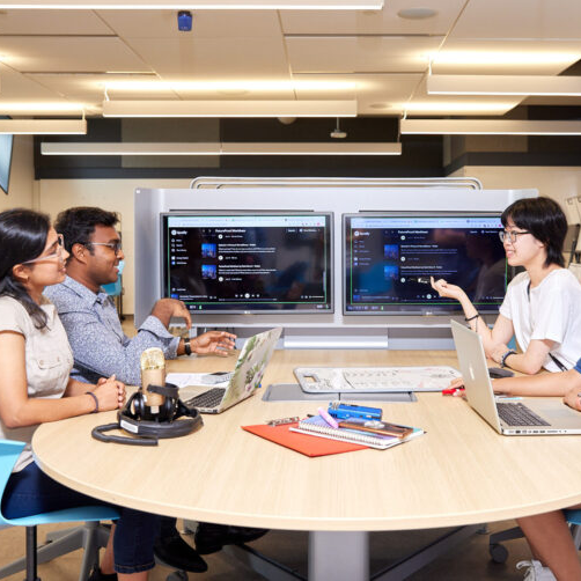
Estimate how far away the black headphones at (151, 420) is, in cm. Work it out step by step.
Edges: (95, 438), (194, 408)
True size ≈ 23.4 cm
Apparent size = √((194 - 95)² + (438 - 408)²) = 103 px
Focal length ≈ 690 px
Distance from the camera = focal length · true size / apparent size = 690 · 23.4 / 103 = 156.8 cm
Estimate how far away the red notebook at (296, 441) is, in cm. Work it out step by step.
Edges: (242, 426), (366, 447)
True size ≈ 26.5 cm
Apparent size = √((366 - 242)² + (447 - 426)²) = 126 px
Distance from the camera = focal length · true size / apparent size = 690 · 26.5 / 126 = 145.1 cm
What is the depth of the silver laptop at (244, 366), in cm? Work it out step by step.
Edges: (198, 411), (282, 328)
True size ≈ 29.9 cm
Apparent size = √((282 - 198)² + (411 - 328)²) = 118 px
Distance from the camera = focal length · true size / apparent size = 690 · 29.9 / 118 = 174.8 cm
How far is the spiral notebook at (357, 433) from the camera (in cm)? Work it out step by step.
Edges: (298, 421), (415, 438)
True size ≈ 25.6 cm
Apparent size = √((415 - 298)² + (438 - 421)²) = 118 px
Distance from the camera = focal length · true size / apparent size = 690 · 25.6 / 118 = 149.7 cm
